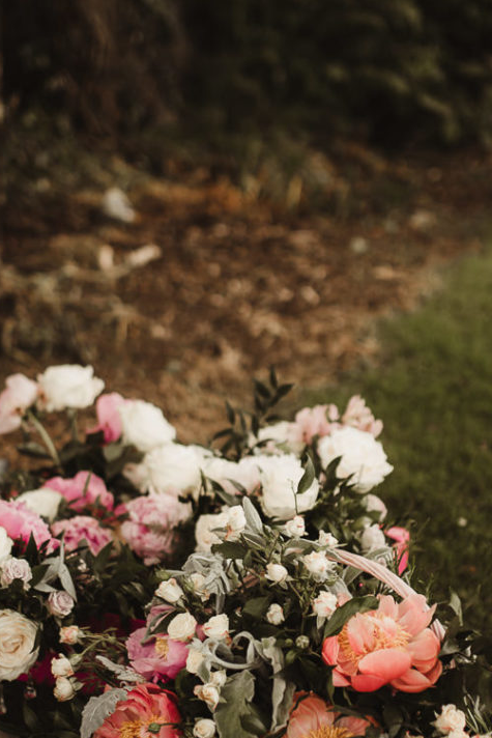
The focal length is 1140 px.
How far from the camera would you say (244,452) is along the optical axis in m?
2.73

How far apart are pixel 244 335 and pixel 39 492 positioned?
8.45ft

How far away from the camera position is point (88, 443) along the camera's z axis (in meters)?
2.91

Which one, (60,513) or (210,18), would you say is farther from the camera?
(210,18)

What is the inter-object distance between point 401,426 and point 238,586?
213 centimetres

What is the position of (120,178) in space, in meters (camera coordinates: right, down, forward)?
(-0.74, -1.11, 6.76)

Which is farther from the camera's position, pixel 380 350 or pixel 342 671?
pixel 380 350

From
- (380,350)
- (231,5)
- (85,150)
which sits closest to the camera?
(380,350)

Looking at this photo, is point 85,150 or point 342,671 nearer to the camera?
point 342,671

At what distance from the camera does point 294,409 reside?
169 inches

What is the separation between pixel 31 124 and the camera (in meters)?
6.74

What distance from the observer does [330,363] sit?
4.84m

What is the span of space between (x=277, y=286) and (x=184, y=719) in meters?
3.78

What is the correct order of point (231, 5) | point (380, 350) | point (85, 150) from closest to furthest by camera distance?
point (380, 350) < point (85, 150) < point (231, 5)

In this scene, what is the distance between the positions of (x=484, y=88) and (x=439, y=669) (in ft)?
23.3

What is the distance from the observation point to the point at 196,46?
8.37 m

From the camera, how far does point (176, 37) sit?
773 centimetres

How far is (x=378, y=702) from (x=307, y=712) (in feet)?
0.47

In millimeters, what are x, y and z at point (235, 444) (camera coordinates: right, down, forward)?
(-26, 188, 2825)

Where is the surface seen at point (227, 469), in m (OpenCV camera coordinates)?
(-0.04, 0.22, 2.50)

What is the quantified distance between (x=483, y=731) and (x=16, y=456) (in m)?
2.08

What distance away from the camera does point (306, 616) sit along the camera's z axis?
6.91ft

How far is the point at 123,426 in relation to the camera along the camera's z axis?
277 centimetres
